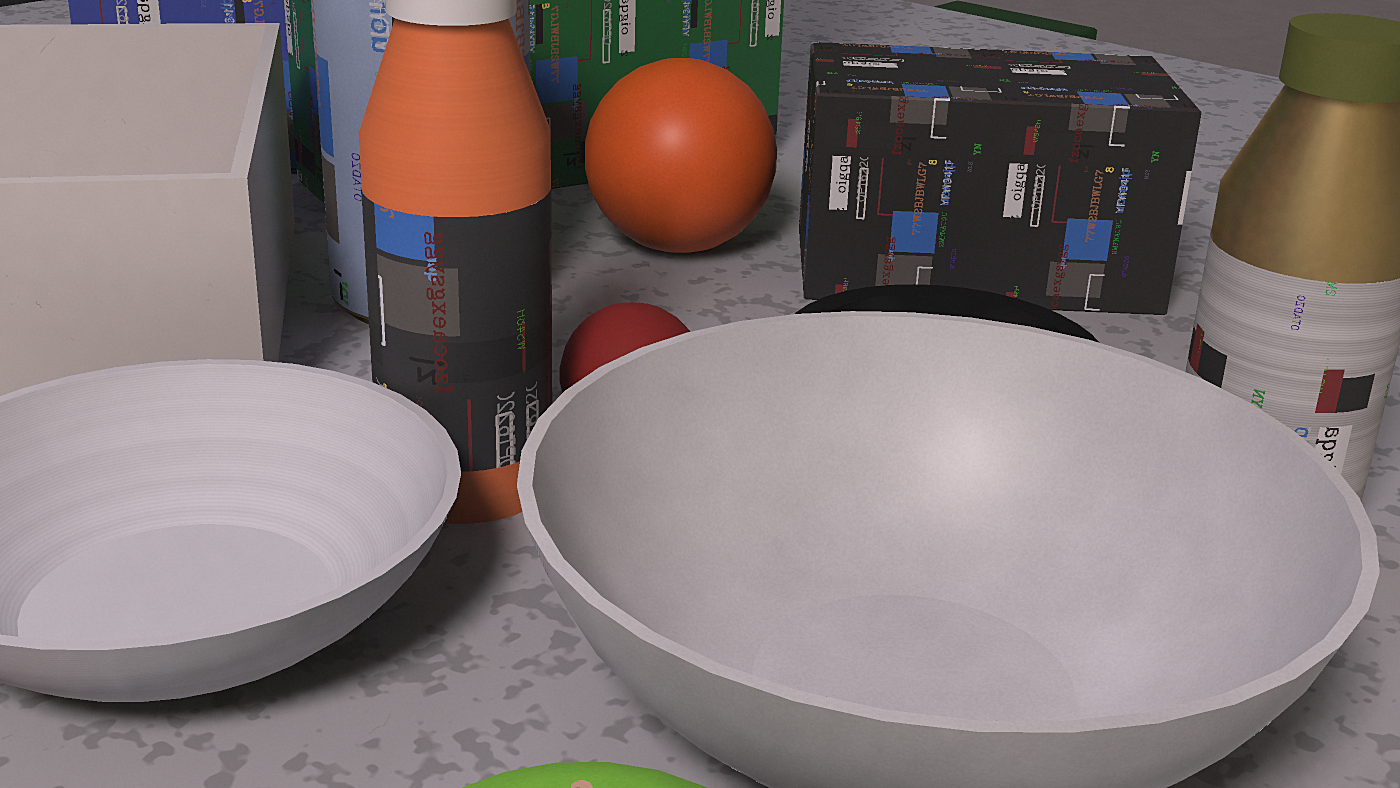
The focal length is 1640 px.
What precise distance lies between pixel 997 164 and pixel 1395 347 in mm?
172

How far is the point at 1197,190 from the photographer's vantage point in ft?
2.223

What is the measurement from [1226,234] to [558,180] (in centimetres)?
32.3

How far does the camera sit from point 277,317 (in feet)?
1.646

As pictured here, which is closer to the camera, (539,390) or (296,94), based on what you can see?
(539,390)

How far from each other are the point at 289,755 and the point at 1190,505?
0.666 feet

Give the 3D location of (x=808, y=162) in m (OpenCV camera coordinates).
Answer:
(0.037, -0.080, 0.564)

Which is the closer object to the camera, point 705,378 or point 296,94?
point 705,378

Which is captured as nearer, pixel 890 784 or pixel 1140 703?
pixel 890 784

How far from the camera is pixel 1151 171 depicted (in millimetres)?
532

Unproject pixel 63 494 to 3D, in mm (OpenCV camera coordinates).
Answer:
(-153, 24, 393)

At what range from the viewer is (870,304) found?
1.628ft

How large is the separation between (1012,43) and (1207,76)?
0.355ft

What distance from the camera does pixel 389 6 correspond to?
372 millimetres

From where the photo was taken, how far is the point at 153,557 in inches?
15.21

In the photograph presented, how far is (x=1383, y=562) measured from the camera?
41.2 cm

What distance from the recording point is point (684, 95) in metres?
0.552
